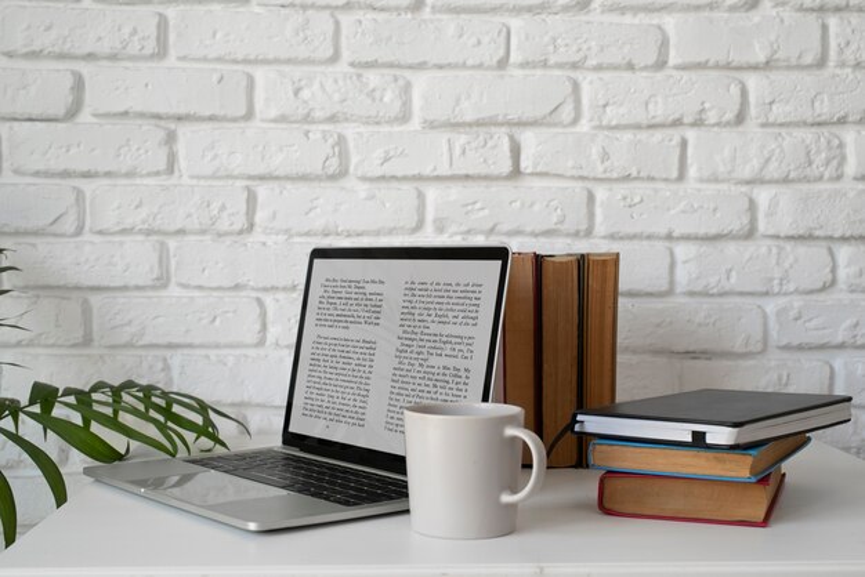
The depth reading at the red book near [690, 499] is 1.10 m.
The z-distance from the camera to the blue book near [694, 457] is 1.10 m.
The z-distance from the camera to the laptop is 1.32 m.
